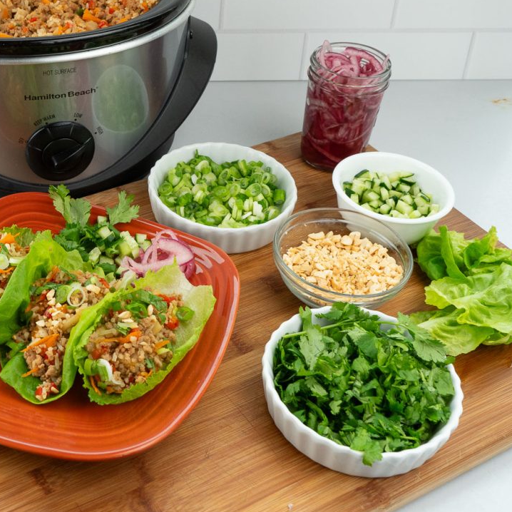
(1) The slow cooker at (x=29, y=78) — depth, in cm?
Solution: 89.0
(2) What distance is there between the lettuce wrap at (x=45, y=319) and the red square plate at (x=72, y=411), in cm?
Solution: 6.6
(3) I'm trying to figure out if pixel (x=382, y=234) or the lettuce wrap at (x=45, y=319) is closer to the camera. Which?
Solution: lettuce wrap at (x=45, y=319)
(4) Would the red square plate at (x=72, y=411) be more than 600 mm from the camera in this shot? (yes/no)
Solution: Yes.
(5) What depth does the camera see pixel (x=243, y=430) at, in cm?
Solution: 81.0
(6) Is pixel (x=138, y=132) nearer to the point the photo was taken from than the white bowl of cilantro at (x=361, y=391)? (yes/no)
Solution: No.
